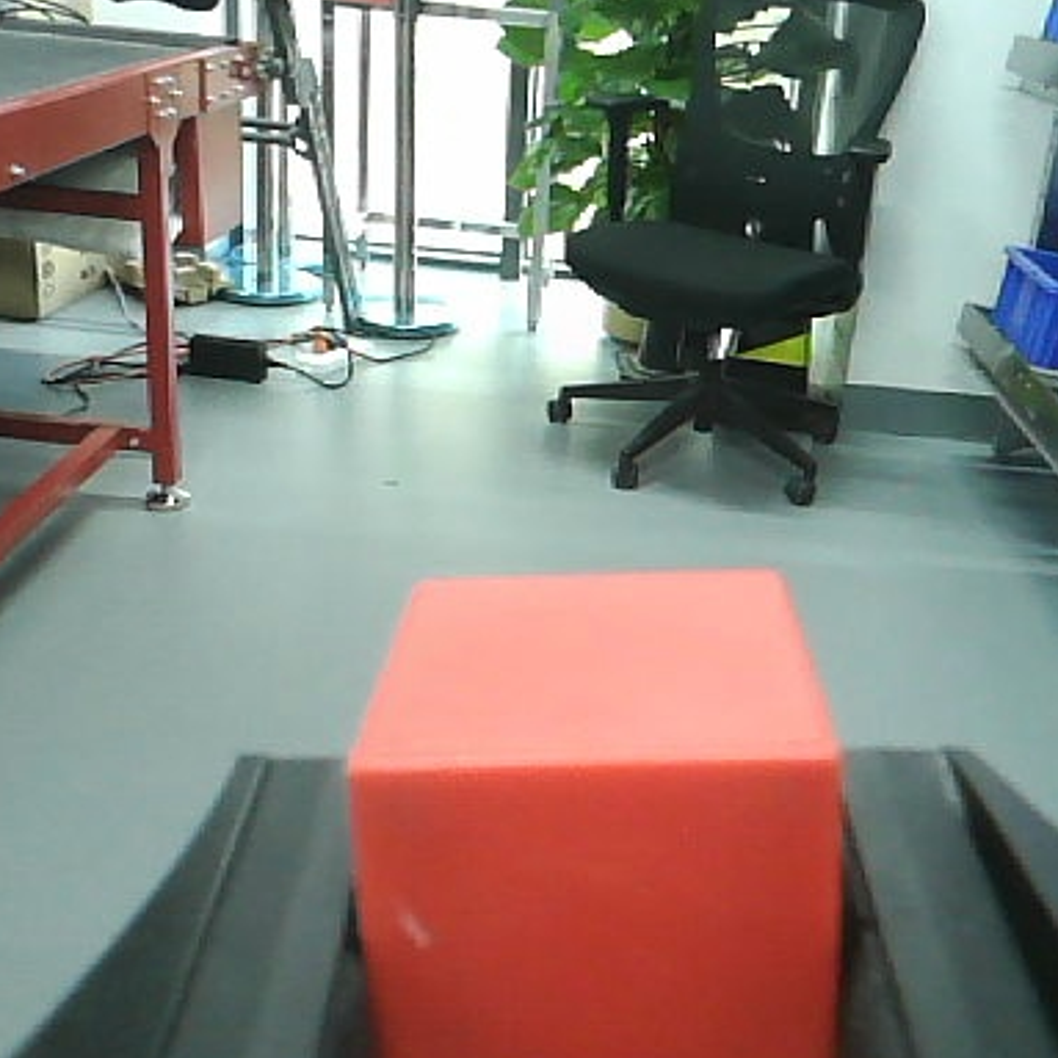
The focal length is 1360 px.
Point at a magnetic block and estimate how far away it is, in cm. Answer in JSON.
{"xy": [598, 758], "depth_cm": 8.8}
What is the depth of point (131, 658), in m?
2.027
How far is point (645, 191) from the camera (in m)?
3.387
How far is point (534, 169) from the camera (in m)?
3.556
